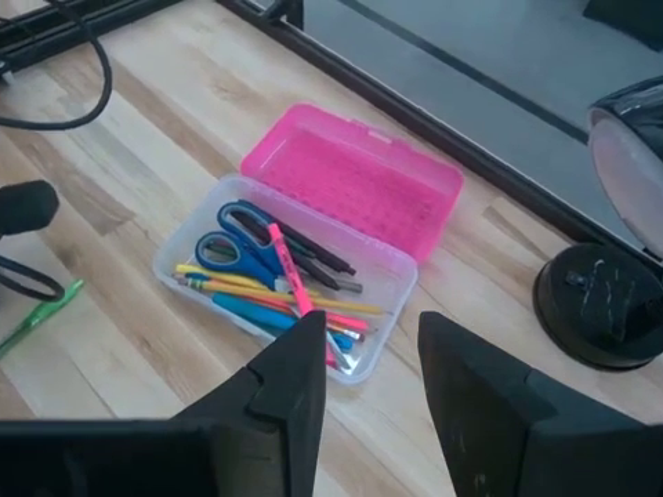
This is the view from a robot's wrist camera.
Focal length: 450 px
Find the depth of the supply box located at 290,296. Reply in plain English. The depth is 0.405 m.
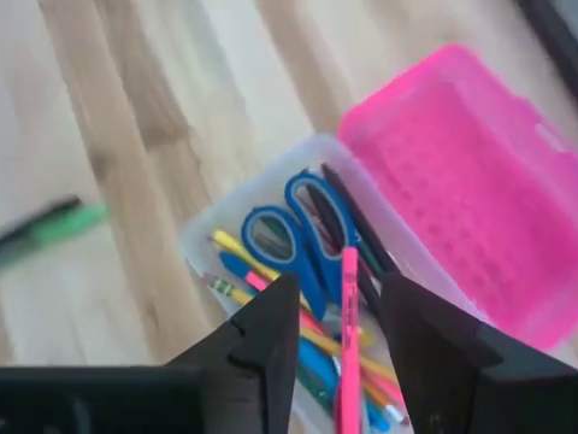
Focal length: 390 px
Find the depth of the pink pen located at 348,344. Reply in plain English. The depth is 0.255 m.
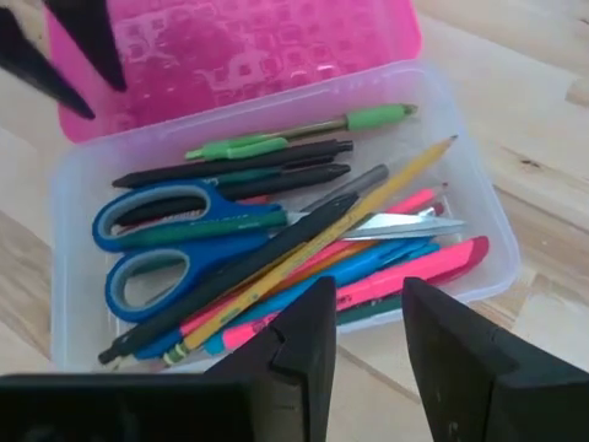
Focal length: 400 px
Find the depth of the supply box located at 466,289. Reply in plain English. The depth is 0.202 m.
